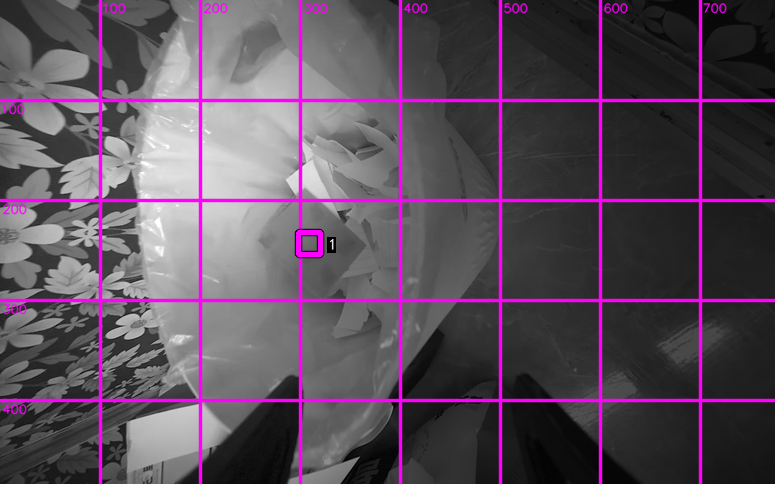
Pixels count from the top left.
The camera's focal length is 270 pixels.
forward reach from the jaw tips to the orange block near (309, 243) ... 204 millimetres
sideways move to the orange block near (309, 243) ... 103 millimetres left
